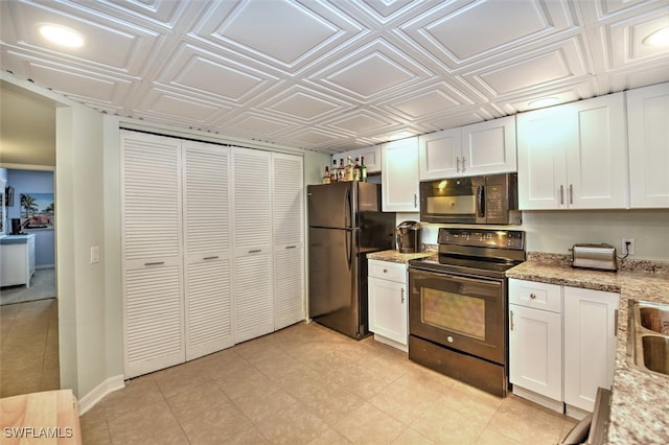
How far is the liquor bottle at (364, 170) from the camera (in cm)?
344.5
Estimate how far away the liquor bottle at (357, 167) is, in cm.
339.2
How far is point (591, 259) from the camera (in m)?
2.135
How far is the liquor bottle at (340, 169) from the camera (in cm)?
358.7
